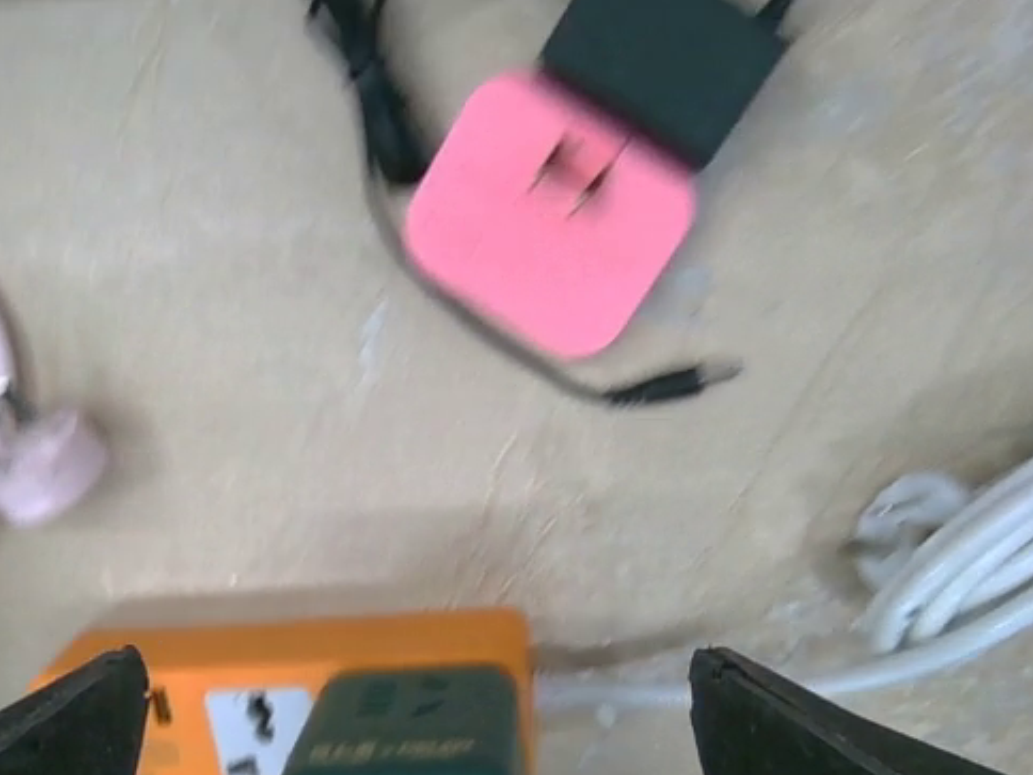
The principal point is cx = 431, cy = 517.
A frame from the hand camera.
Q1. What translation vector, in cm, points from the camera to the pink adapter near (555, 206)? Axes: x right, y down, z forward.
A1. (3.2, -7.9, 23.5)

Q2. Where would the orange power strip be in the camera's coordinate system (x right, y down, z forward)? Give x, y, z in cm.
A2. (-5.7, 4.7, 27.7)

